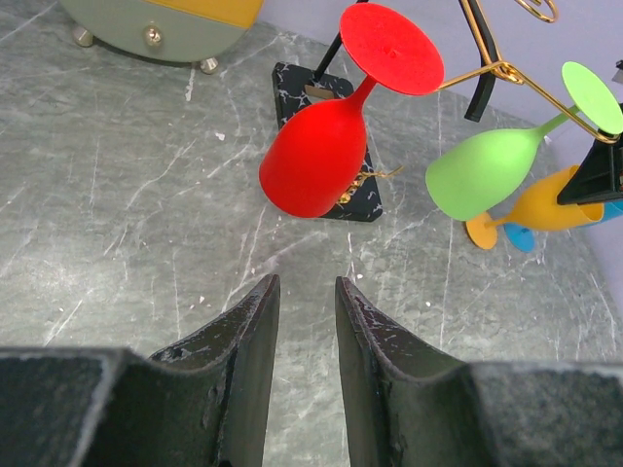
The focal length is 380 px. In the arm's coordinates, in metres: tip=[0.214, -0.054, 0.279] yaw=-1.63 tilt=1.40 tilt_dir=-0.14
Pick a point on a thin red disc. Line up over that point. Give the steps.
Thin red disc: pixel (392, 51)
Where the gripper would land: (193, 378)
Offset right in the picture ≈ 0.048 m
Offset up in the picture ≈ 0.159 m
Picture right, in the arm's axes = (cos(yaw), sin(yaw)) = (cos(-1.63), sin(-1.63)) = (-0.059, -0.998)
Picture up, in the arm's axes = (-sin(yaw), cos(yaw)) = (0.998, -0.059)
Move = offset right × picture right + offset up × picture up = 0.048 × (-0.059, -0.998) + 0.159 × (0.998, -0.059) = (0.156, -0.057) m
Goal = tip + move = (0.214, -0.054) + (0.156, -0.057) = (0.370, -0.111) m
Length of the move = √(0.156² + (-0.057)²) = 0.166 m
Already lined up (within 0.02 m)? 0.166 ≥ 0.02, so no
